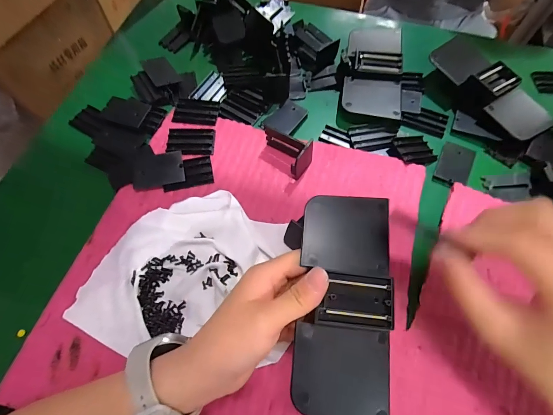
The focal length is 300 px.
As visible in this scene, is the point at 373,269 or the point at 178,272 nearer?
the point at 373,269

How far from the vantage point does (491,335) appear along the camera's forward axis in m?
0.181

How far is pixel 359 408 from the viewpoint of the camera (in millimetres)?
209

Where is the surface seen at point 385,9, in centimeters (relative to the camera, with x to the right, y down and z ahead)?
(24.9, -45.2, 69.1)

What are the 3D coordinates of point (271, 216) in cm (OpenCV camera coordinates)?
(-0.6, 0.9, 31.9)

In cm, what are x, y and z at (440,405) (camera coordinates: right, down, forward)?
(13.5, 16.3, 25.0)

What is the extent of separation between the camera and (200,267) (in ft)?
0.956

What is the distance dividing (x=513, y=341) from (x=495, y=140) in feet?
0.895

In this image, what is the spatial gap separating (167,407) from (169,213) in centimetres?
16.9

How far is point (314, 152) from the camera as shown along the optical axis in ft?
1.141

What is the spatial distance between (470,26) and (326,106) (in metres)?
0.546

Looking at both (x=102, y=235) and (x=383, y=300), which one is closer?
(x=383, y=300)

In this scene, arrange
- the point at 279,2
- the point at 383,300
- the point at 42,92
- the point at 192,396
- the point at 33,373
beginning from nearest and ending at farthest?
the point at 192,396 < the point at 383,300 < the point at 33,373 < the point at 279,2 < the point at 42,92

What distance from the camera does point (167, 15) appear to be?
0.461 metres

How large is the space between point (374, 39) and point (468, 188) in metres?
0.237

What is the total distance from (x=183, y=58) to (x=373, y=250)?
14.28 inches

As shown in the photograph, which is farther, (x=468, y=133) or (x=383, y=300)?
(x=468, y=133)

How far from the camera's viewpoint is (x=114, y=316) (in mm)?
269

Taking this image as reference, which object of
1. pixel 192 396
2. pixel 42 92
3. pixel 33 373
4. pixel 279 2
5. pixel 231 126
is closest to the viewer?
pixel 192 396

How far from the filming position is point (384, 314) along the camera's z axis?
22.4cm

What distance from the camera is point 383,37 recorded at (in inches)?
16.30

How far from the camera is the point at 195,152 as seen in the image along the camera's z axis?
0.342 meters

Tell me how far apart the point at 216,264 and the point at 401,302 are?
178 millimetres
